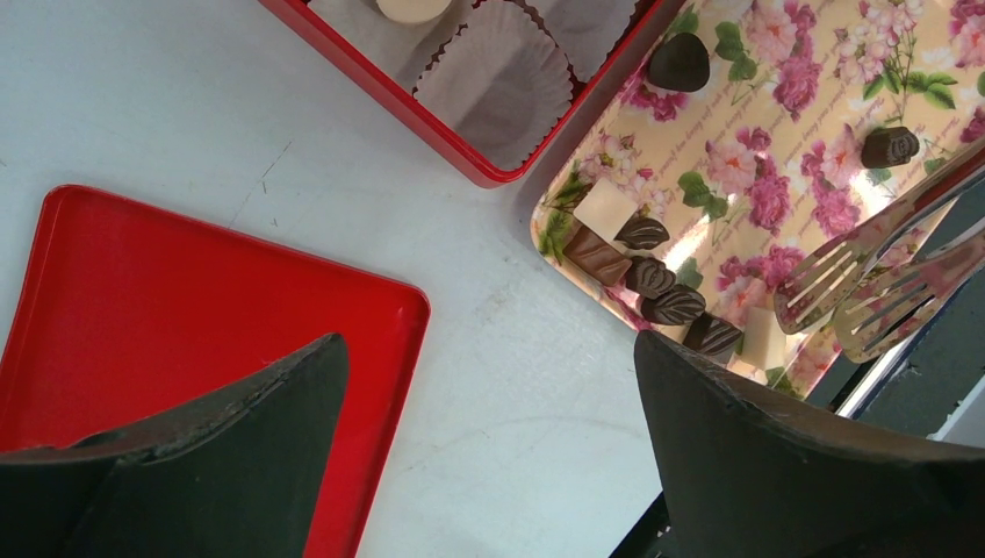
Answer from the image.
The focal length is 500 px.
- How far is the red box @ (326, 43) laterally from where the fingertips are?
[a] 74 mm to the left [b] 74 mm to the right
- a
- Relative to the hand, does the floral tray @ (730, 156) fall on the left or right?
[a] right [b] left
- a
- The paper cup @ (494, 87) — how far ahead of the fingertips along the approach axis?
[a] 98 mm [b] 176 mm [c] 316 mm
- b
- Moving forward 200 mm along where it's aimed, does the hand stay short of the red box @ (326, 43)?
[a] No [b] Yes
- a
